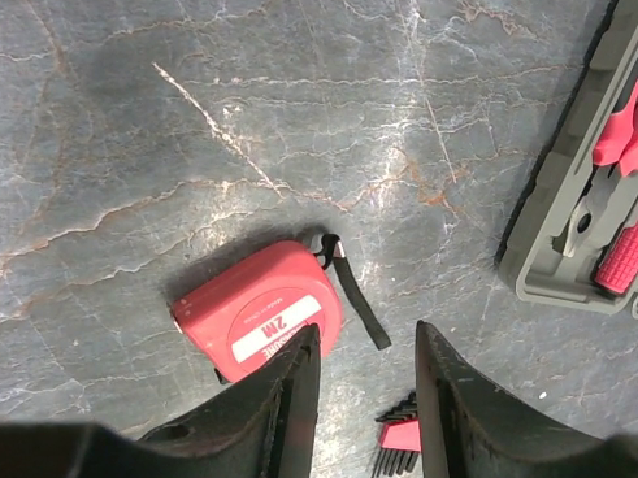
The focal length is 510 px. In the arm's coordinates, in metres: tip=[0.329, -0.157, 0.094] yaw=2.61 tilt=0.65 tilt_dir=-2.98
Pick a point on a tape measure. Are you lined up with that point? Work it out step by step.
Tape measure: at (248, 311)
Going straight down, the gripper lands at: (278, 251)
Offset right in the image ~ -0.016 m
Offset up in the image ~ -0.020 m
Image right, in the arm's axes = (cos(yaw), sin(yaw)) = (cos(2.61), sin(2.61)) = (-0.862, 0.507)
Image up, in the arm's axes = (-sin(yaw), cos(yaw)) = (-0.507, -0.862)
Move = offset right * image right + offset up * image up = -0.016 * (-0.862, 0.507) + (-0.020) * (-0.507, -0.862) = (0.024, 0.009) m
Target = tip + move = (0.329, -0.157) + (0.024, 0.009) = (0.353, -0.148) m
Length of the move = sqrt(0.024**2 + 0.009**2) = 0.026 m
Lined up (within 0.02 m)? 0.026 >= 0.02, so no
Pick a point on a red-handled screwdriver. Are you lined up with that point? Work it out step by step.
Red-handled screwdriver: at (626, 256)
Going straight down, the gripper lands at: (278, 251)
Offset right in the image ~ 0.226 m
Offset up in the image ~ -0.054 m
Image right, in the arm's axes = (cos(yaw), sin(yaw)) = (cos(2.61), sin(2.61)) = (-0.862, 0.507)
Image up, in the arm's axes = (-sin(yaw), cos(yaw)) = (-0.507, -0.862)
Move = offset right * image right + offset up * image up = 0.226 * (-0.862, 0.507) + (-0.054) * (-0.507, -0.862) = (-0.167, 0.161) m
Target = tip + move = (0.329, -0.157) + (-0.167, 0.161) = (0.162, 0.004) m
Length of the move = sqrt((-0.167)**2 + 0.161**2) = 0.232 m
Lined up (within 0.02 m)? 0.232 >= 0.02, so no
